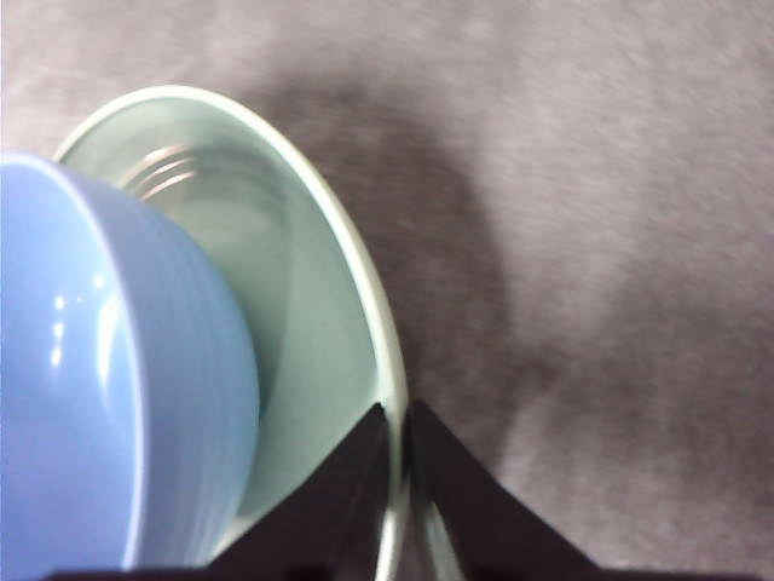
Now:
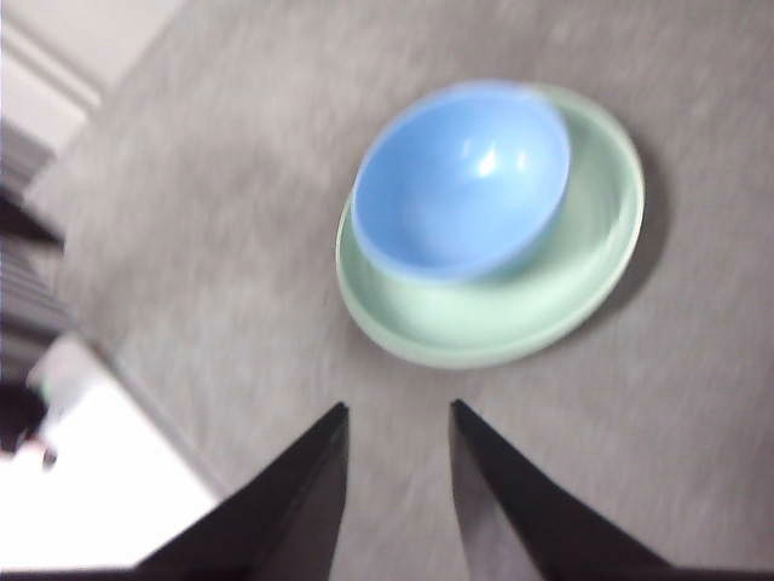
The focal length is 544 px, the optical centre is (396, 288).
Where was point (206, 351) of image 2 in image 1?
out of view
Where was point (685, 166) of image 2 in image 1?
[485, 173]
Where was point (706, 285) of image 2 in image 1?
[618, 450]
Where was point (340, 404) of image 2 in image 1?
on the gripper
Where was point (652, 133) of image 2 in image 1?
[410, 123]
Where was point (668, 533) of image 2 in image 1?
out of view
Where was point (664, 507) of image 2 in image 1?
out of view
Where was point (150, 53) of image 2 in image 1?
out of view
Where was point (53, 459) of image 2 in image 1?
out of view
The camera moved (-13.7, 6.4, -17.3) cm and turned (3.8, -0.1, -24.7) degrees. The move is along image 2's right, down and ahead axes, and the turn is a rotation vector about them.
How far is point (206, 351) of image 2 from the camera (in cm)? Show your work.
Same point in image 1: out of view, so can't triangulate
Estimated depth ≈ 43.6 cm
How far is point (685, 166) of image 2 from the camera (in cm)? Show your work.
Same point in image 1: (485, 173)
Lens distortion: small
Corrected for the turn = (485, 173) rotated by (-3.8, 0.1, 24.7) degrees = (517, 256)
Disparity in x = 517 - 685 = -168 px
Pixels from centre = 517 - 396 = 121 px
Depth = (focal length · move right - pixels from centre · move ahead) / disparity = (544 · (-13.7) - 121 · (-17.3)) / (-168) = (-7452.8 - (-2093.3)) / (-168) = -5359.5 / (-168) = 31.9 cm
